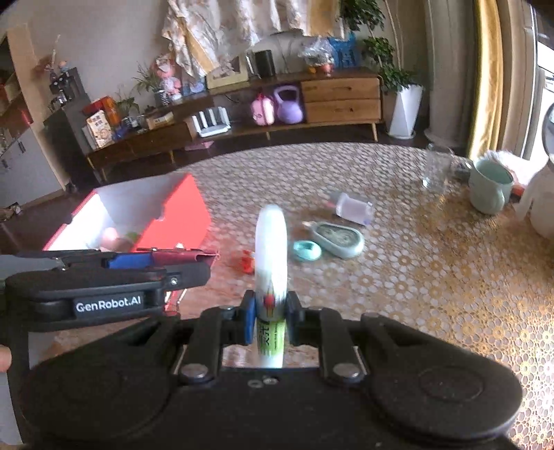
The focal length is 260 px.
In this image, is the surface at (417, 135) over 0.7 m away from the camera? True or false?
true

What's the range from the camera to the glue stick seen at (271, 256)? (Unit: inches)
The glue stick seen at (271, 256) sits about 4.5 in away.

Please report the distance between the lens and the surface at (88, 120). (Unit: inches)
Somewhere near 65.7 in.

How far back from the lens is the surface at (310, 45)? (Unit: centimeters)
133.6 cm or so.

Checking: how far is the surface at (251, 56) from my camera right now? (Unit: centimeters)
About 153.1 cm from the camera.

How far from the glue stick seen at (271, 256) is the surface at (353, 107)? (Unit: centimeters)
roughly 165.5 cm

